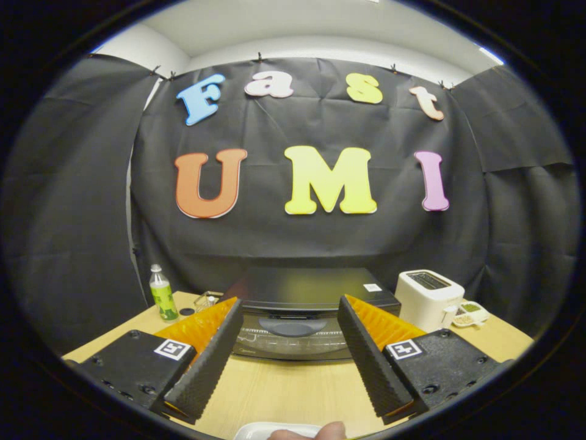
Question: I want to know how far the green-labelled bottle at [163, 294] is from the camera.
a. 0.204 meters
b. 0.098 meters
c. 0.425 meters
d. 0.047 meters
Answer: c.

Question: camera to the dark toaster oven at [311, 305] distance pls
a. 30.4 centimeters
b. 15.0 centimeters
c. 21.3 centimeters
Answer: a.

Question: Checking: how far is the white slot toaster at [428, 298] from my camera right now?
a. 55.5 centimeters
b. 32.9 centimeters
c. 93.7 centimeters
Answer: b.

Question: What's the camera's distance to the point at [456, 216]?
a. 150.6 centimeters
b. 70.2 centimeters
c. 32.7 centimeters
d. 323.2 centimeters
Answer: b.

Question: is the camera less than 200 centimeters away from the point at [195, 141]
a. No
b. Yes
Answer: b.

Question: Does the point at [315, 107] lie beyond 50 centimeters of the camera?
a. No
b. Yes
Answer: b.

